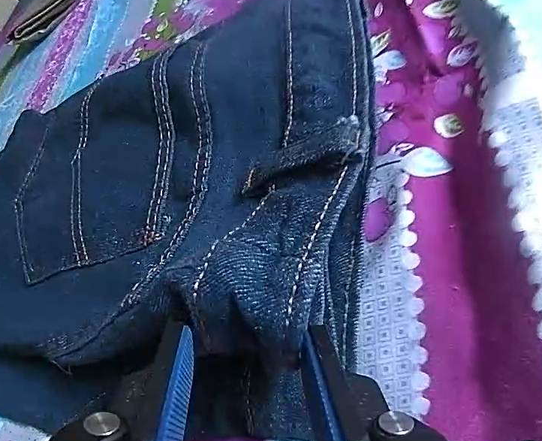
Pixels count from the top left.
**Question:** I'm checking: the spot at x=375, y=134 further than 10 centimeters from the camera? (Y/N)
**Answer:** Y

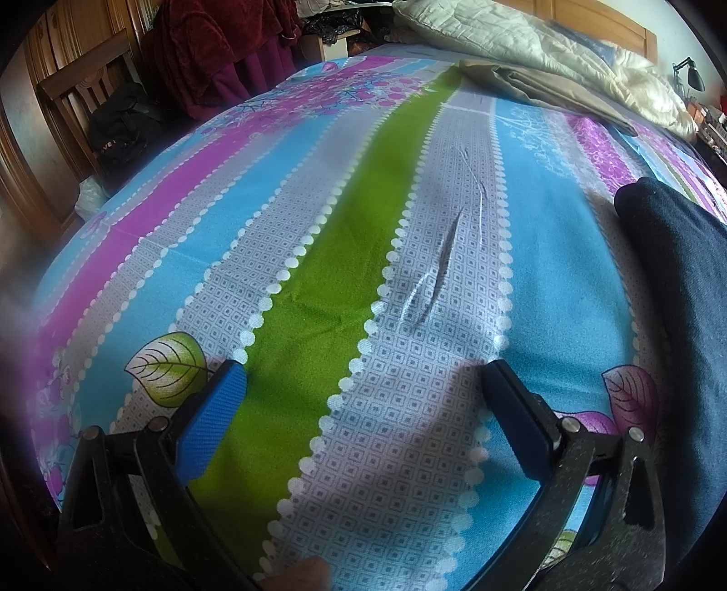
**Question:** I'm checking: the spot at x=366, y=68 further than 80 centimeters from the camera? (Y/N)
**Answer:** N

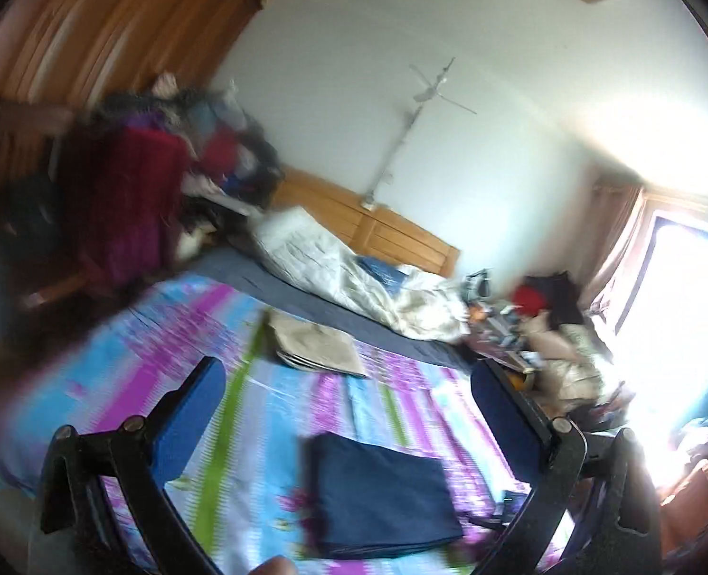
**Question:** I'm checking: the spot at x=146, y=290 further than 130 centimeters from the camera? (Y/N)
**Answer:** N

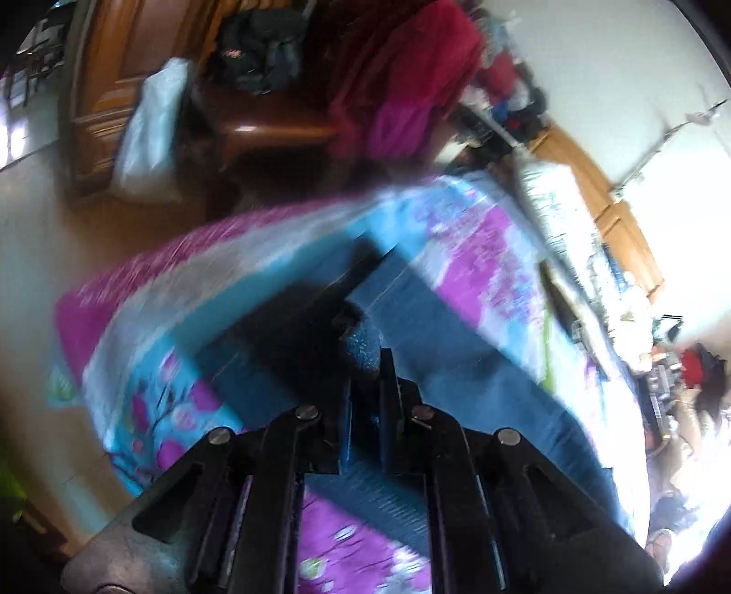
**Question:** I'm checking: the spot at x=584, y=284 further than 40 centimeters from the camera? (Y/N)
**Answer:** Y

